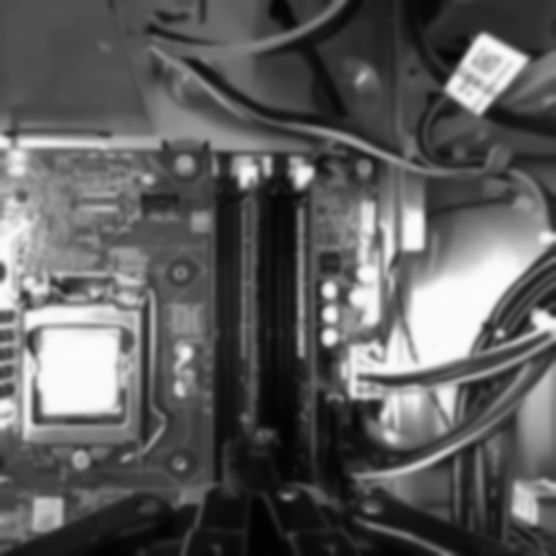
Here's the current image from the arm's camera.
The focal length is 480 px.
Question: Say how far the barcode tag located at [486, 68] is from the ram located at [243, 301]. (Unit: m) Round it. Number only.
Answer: 0.11

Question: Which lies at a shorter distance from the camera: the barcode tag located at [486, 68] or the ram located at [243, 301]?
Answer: barcode tag

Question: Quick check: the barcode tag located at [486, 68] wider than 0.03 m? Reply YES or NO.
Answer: NO.

